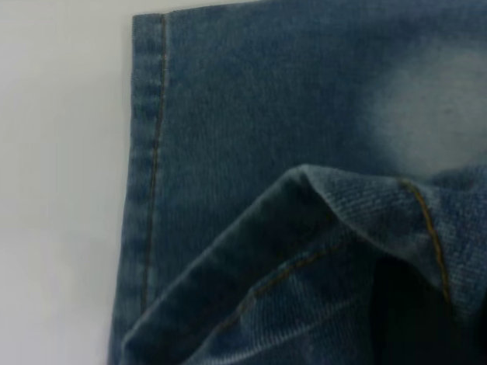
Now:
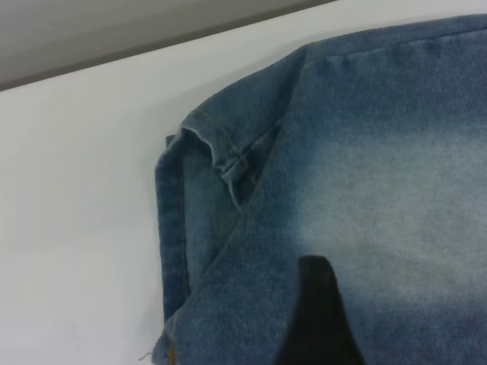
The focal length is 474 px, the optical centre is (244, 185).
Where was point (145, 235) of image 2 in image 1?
[91, 140]
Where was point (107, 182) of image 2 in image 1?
[49, 68]
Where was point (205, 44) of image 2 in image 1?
out of view
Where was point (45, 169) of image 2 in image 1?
out of view
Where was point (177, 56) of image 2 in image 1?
out of view
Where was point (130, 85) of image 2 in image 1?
out of view
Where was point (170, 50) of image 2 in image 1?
out of view
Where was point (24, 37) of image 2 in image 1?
out of view
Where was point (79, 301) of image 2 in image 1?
out of view
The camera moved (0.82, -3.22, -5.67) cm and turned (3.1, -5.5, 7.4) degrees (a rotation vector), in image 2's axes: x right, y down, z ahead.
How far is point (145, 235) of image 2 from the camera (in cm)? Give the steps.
Same point in image 1: (91, 140)
Lens distortion: small
With the camera's turn undone = (91, 140) rotated by (-3.1, 5.5, -7.4) degrees = (137, 183)
Shift in y = 183 - 235 = -52 px
Pixels from centre = 183 - 185 = -2 px
Depth = (focal length * move down - pixels from centre * move ahead) / shift = (474 * (-3.22) - (-2) * (-5.67)) / (-52) = (-1526.28 - 11.34) / (-52) = -1537.62 / (-52) = 29.6 cm
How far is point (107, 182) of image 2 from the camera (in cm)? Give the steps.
Same point in image 1: (49, 68)
Lens distortion: small
With the camera's turn undone = (49, 68) rotated by (-3.1, 5.5, -7.4) degrees = (91, 120)
Shift in y = 120 - 182 = -62 px
Pixels from centre = 120 - 185 = -65 px
Depth = (focal length * move down - pixels from centre * move ahead) / shift = (474 * (-3.22) - (-65) * (-5.67)) / (-62) = (-1526.28 - 368.55) / (-62) = -1894.83 / (-62) = 30.6 cm
